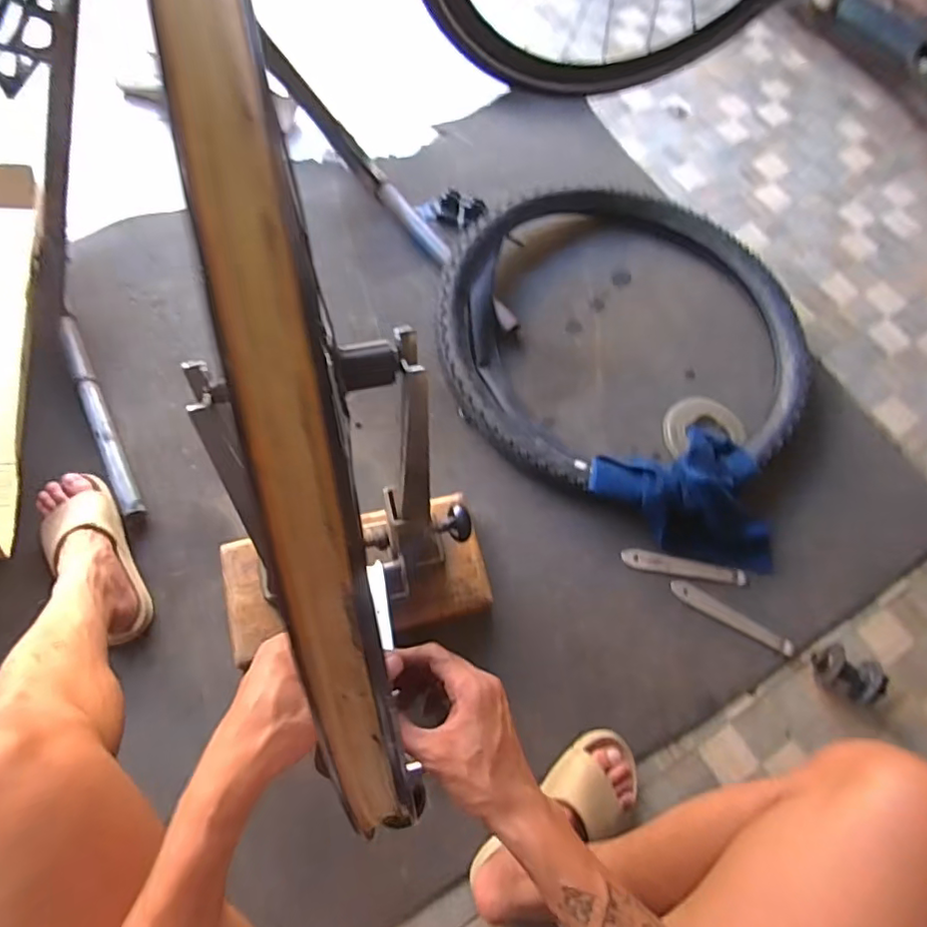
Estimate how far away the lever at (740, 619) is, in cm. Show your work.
Edges: (670, 583), (794, 656)
Real size ≈ 22.7 cm
Size in pixels = √((794 - 670)² + (656 - 583)²) = 144 px
Focal length ≈ 590 px
Distance from the camera = focal length · real size / size in pixels = 590 · 22.7 / 144 = 93.0 cm
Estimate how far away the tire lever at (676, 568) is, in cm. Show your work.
Edges: (620, 556), (747, 582)
Real size ≈ 21.1 cm
Size in pixels = √((747 - 620)² + (582 - 556)²) = 130 px
Distance from the camera = focal length · real size / size in pixels = 590 · 21.1 / 130 = 95.8 cm
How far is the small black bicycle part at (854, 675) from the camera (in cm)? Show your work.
Edges: (810, 656), (885, 694)
Real size ≈ 12.6 cm
Size in pixels = √((885 - 810)² + (694 - 656)²) = 84 px
Distance from the camera = focal length · real size / size in pixels = 590 · 12.6 / 84 = 88.5 cm
